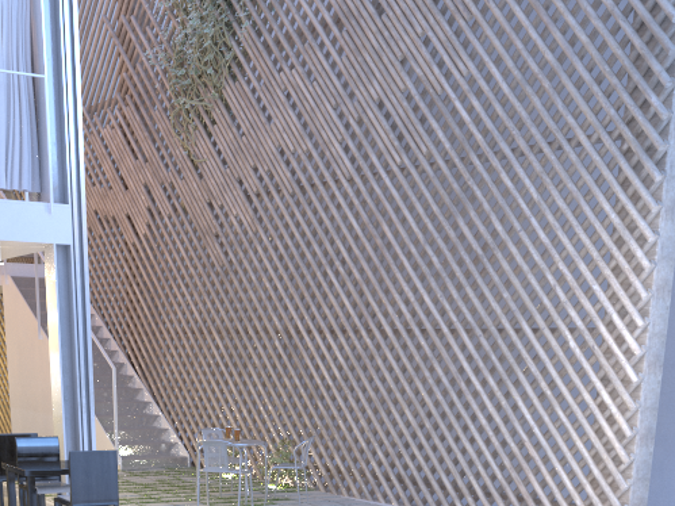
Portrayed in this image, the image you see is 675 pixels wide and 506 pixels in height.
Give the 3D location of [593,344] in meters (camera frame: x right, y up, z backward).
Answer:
(1.12, -0.38, -5.19)

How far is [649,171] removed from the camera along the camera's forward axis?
5.07m

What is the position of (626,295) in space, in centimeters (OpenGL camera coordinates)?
(123, -18, -509)

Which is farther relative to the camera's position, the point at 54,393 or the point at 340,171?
the point at 340,171

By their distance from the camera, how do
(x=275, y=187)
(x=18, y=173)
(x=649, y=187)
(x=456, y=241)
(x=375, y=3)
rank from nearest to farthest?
(x=649, y=187) → (x=18, y=173) → (x=456, y=241) → (x=375, y=3) → (x=275, y=187)

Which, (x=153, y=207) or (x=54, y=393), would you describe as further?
(x=153, y=207)

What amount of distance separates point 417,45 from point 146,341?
3.16 meters

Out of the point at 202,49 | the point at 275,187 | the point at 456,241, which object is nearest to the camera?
the point at 456,241

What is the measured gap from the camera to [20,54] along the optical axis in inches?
217

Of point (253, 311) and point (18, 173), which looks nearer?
point (18, 173)

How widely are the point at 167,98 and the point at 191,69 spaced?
1.21 ft

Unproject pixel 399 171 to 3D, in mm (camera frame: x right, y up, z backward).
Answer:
(315, 370, -6336)

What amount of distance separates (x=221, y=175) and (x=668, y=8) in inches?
130

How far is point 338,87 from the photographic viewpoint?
22.2 feet

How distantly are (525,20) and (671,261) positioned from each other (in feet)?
4.18

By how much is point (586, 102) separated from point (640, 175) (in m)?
0.42

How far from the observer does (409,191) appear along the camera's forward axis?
6.25m

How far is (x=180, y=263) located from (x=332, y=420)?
193 centimetres

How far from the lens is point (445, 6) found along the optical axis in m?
6.24

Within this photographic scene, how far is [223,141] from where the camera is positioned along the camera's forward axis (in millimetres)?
7689

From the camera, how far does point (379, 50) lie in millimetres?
6525

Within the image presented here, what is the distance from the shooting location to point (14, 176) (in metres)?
5.46

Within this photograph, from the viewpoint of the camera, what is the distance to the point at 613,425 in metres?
5.11
